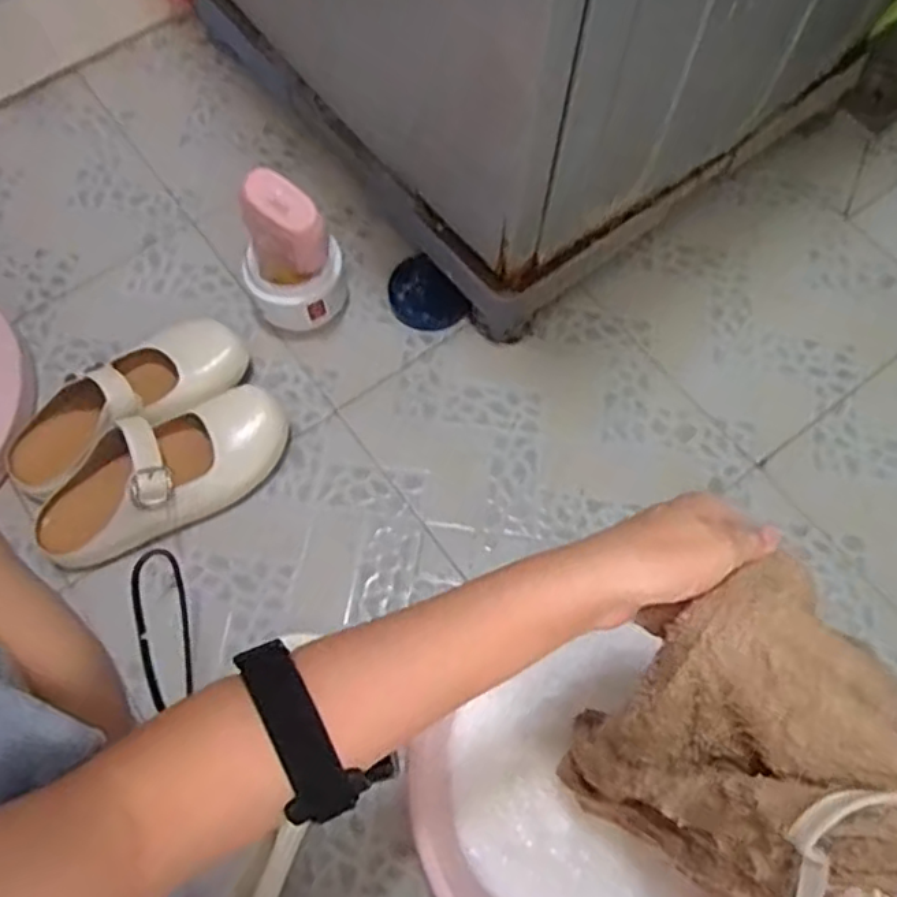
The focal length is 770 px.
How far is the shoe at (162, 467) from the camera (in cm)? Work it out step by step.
Opposite edges: (35, 526), (286, 415)
Real size across the view ≈ 25.6 cm
Size in the image = √((286 - 35)² + (526 - 415)²) = 274 px
Distance from the camera = focal length · real size / size in the image = 770 · 25.6 / 274 = 71.9 cm
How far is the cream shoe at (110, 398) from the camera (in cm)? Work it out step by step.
Opposite edges: (9, 471), (237, 335)
Real size across the view ≈ 25.8 cm
Size in the image = √((237 - 9)² + (471 - 335)²) = 265 px
Distance from the camera = focal length · real size / size in the image = 770 · 25.8 / 265 = 75.0 cm
